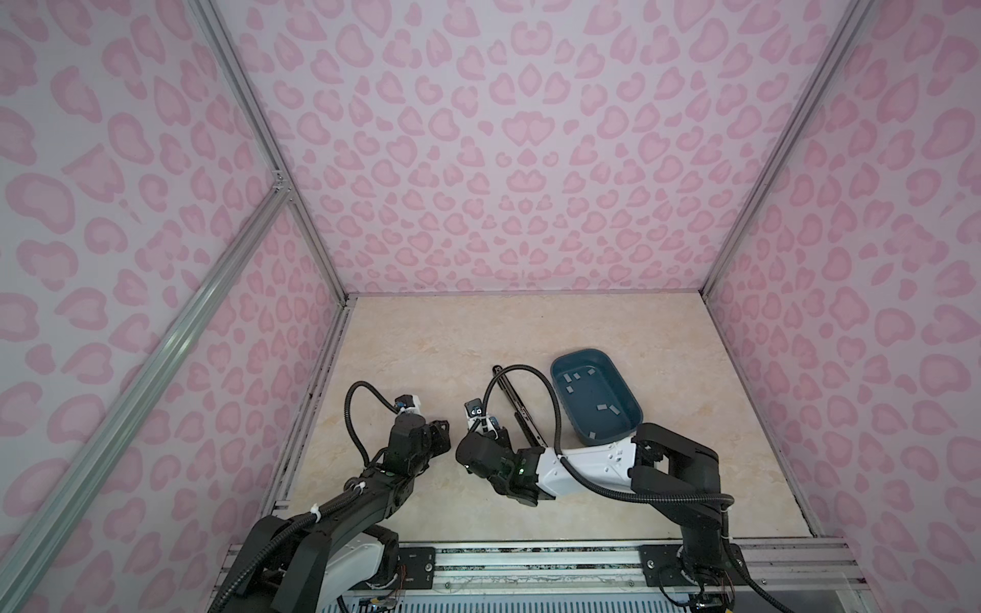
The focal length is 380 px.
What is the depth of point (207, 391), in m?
0.74
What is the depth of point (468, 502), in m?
0.84
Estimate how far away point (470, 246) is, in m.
1.14
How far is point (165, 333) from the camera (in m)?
0.63
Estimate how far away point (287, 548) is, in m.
0.46
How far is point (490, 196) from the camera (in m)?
1.02
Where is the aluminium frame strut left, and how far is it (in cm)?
(156, 378), 57.6 cm
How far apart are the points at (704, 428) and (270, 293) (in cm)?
111.2
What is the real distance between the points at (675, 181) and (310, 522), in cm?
104.7
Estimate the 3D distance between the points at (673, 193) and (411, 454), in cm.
90.5
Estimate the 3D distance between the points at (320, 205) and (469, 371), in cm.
59.8
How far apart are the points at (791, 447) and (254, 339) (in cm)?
129.4
